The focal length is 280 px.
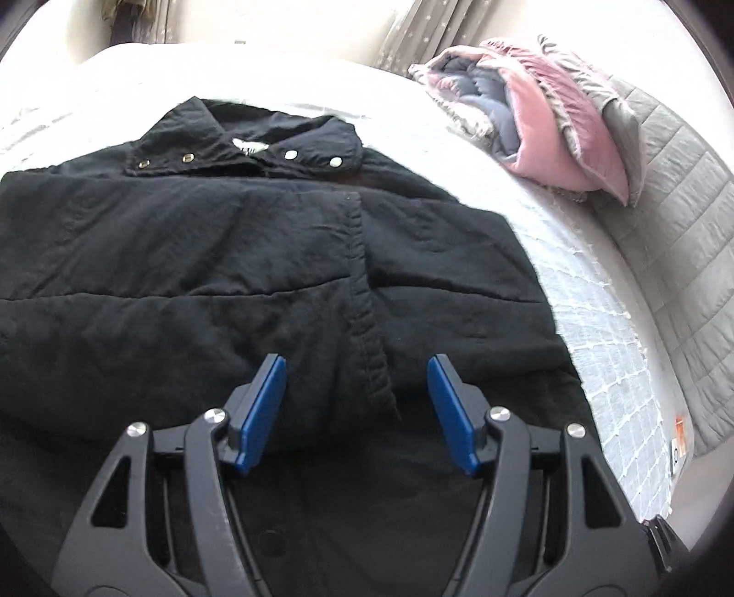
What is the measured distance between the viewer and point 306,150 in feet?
0.83

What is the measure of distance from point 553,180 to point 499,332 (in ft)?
2.23

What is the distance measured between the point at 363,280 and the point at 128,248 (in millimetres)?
147

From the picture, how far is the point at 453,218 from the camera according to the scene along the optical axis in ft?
0.87

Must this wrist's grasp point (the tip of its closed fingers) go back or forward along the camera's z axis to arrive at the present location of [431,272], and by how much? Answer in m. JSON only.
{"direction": "forward", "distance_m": 0.069}

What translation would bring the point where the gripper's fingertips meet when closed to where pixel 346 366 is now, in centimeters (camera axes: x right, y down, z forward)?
(-0.5, 0.3, 0.6)

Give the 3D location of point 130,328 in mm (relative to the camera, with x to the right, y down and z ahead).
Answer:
(-109, 18, 103)

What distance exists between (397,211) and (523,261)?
0.497 ft

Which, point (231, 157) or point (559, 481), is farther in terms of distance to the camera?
point (231, 157)

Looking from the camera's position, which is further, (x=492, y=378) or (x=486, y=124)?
(x=486, y=124)

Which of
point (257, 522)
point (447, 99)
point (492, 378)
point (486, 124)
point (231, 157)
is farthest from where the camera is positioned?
point (447, 99)

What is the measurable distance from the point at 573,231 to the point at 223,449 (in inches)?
29.55

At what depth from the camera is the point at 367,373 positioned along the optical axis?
0.14m

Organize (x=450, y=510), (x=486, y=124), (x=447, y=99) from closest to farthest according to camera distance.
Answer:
(x=450, y=510) < (x=486, y=124) < (x=447, y=99)

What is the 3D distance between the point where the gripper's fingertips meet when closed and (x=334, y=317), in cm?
2.9

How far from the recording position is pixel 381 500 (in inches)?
4.59

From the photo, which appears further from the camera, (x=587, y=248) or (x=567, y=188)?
(x=567, y=188)

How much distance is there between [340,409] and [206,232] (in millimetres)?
127

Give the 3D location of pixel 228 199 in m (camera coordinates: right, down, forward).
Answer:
(-0.084, -0.059, 0.168)

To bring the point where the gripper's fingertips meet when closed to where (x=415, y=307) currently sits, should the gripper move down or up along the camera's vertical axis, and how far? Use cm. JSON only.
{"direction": "up", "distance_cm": 2.4}

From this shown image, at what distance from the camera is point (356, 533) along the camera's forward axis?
0.335 feet

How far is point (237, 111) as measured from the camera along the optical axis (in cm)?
28.7

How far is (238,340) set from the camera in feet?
0.42

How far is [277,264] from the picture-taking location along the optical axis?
0.15 meters

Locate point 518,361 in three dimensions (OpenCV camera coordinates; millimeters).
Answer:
(118, 52, 177)

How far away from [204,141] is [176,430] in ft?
0.81

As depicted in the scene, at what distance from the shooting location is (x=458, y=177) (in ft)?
1.41
